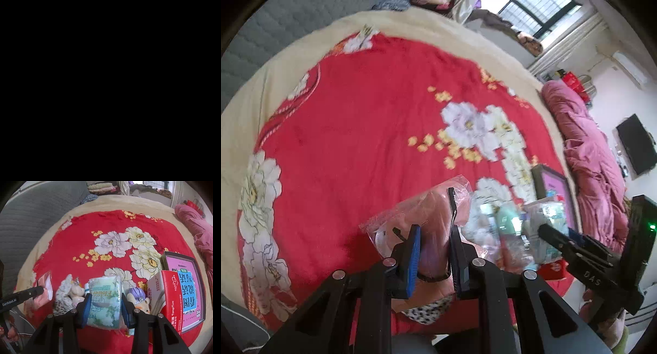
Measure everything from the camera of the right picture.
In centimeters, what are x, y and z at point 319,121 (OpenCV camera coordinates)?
(-18.5, -10.2, 20.5)

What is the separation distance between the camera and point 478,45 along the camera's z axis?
82.2 centimetres

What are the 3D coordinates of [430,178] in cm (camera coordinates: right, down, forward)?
(-0.9, -1.1, 25.9)

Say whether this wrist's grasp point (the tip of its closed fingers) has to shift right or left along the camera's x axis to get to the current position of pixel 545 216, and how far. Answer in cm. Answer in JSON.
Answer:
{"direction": "right", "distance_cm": 13.2}

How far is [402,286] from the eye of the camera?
0.217ft

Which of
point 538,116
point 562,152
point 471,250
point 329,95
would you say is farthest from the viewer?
point 562,152

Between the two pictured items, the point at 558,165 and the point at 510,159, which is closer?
the point at 510,159

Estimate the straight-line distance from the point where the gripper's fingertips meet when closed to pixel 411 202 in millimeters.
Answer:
30

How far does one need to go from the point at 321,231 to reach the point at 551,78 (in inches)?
141.48

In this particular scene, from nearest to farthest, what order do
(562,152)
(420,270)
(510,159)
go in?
(420,270), (510,159), (562,152)

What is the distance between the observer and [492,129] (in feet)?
1.32

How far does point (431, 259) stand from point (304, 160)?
20.5cm

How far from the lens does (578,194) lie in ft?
1.94

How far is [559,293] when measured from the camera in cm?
31.5

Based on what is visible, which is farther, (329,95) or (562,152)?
(562,152)

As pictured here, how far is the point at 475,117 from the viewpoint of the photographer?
1.272 ft

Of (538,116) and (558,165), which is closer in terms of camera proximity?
(558,165)

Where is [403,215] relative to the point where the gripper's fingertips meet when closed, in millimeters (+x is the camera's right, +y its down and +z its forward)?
(-26, -11, 1)

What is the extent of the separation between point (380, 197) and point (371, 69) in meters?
0.30

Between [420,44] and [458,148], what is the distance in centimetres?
39.9

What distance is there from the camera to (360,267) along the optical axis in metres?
0.17

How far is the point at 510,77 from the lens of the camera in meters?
0.76

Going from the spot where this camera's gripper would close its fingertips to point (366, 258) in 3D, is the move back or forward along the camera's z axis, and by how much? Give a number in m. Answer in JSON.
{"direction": "forward", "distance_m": 0.044}

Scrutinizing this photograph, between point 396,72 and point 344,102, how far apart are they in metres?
0.16

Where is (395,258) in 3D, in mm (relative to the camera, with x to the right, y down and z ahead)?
(-22, 40, 84)

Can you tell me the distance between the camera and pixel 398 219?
0.13 m

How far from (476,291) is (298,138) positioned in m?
0.28
